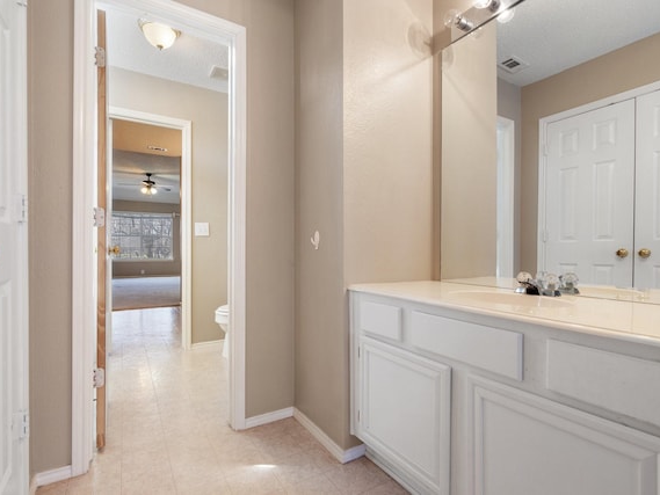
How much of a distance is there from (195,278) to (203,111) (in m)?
1.57

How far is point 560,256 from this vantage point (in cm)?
140

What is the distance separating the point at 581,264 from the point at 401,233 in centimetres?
76

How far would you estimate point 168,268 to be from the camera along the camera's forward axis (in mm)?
11171

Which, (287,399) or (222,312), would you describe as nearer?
(287,399)

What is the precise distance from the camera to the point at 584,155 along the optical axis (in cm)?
133

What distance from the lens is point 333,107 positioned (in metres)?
1.65

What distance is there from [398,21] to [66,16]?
151cm

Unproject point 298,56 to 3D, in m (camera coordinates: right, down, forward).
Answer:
(-0.18, -1.09, 1.98)

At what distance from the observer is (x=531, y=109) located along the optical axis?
150 cm

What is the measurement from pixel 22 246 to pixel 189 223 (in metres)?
1.95

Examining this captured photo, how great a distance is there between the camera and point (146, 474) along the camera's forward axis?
151 cm

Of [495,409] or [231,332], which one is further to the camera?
[231,332]

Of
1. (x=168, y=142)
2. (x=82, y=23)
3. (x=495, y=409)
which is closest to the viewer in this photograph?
(x=495, y=409)

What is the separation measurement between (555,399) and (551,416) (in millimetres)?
44

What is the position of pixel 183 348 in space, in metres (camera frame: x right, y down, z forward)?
(-1.35, 0.93, 3.25)

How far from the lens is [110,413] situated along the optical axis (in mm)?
2037

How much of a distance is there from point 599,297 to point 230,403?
179cm

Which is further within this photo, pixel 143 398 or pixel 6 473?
pixel 143 398

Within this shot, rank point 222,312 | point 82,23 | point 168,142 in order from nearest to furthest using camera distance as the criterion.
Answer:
1. point 82,23
2. point 222,312
3. point 168,142

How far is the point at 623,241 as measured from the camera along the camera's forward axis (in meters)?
1.20

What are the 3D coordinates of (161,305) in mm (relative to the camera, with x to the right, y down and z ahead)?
(-2622, 904, 5497)

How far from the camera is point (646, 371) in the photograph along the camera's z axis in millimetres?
696
